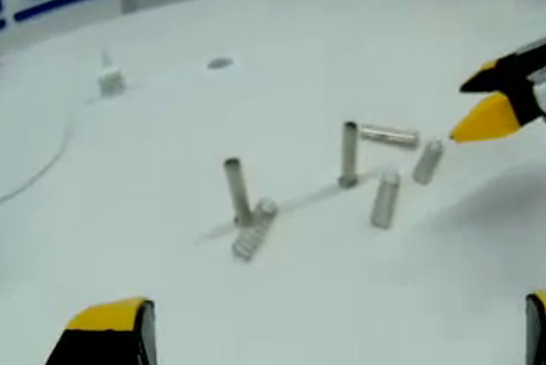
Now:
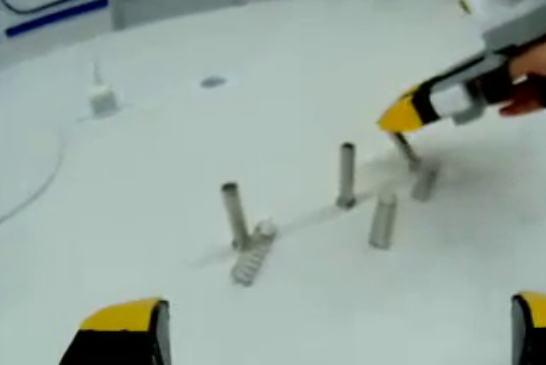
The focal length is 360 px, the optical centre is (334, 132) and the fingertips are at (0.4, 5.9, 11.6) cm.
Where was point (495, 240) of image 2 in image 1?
[498, 226]
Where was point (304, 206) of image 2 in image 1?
[306, 184]
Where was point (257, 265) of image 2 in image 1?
[258, 241]
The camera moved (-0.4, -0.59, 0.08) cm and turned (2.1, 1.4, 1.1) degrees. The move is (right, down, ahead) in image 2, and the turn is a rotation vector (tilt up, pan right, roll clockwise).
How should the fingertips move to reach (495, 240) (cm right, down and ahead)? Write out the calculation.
Match in image 1: (498, 226)
Lens distortion: too large to triangulate
Depth: about 26.2 cm
Right of the camera: about 13.1 cm
Down from the camera: about 8.7 cm
From the fingertips = (right, down, depth) - fingertips = (13.1, 8.7, 26.2) - (0.4, 5.9, 11.6) = (12.7, 2.8, 14.6) cm
Between the fingers? no
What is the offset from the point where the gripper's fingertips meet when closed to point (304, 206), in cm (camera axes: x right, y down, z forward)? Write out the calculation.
Match in image 1: (306, 184)
Lens distortion: small
Corrected for the turn = (306, 184) rotated by (-2.1, -1.4, -1.1) degrees = (298, 198)
Shift in y = 198 - 206 = -8 px, too small to triangulate
Depth: about 30.2 cm
Right of the camera = (x - centre x) * depth / focal length = (304 - 334) * 30.2 / 360 = -2.5 cm
Down from the camera = (y - centre y) * depth / focal length = (206 - 132) * 30.2 / 360 = 6.2 cm
From the fingertips = (right, down, depth) - fingertips = (-2.5, 6.2, 30.2) - (0.4, 5.9, 11.6) = (-2.9, 0.3, 18.6) cm
Between the fingers? no
